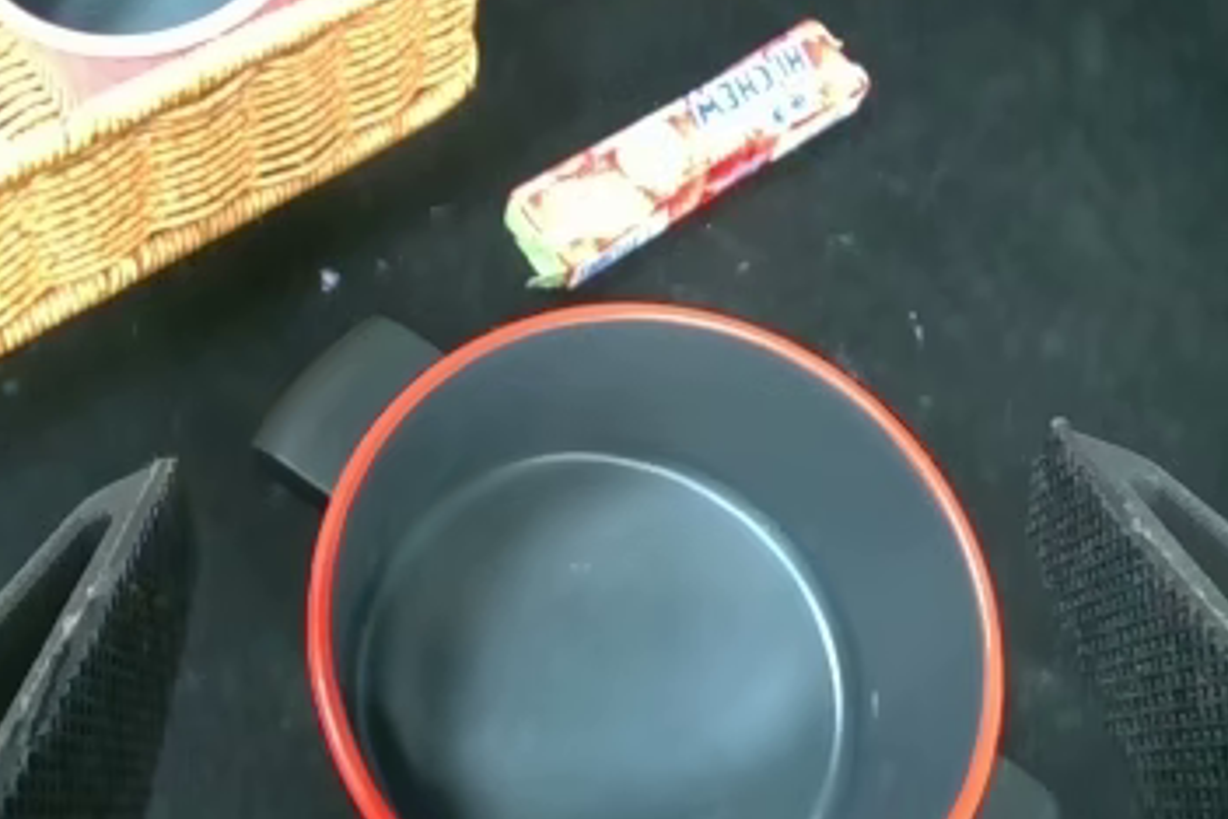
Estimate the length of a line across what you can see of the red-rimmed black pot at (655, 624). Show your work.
Physical size ≈ 14.2 cm
Edges: (311, 677), (994, 620)
Apparent size = √((994 − 311)² + (677 − 620)²) = 685 px
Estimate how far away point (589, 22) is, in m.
0.370
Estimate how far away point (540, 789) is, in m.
0.281
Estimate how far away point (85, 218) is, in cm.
28.4
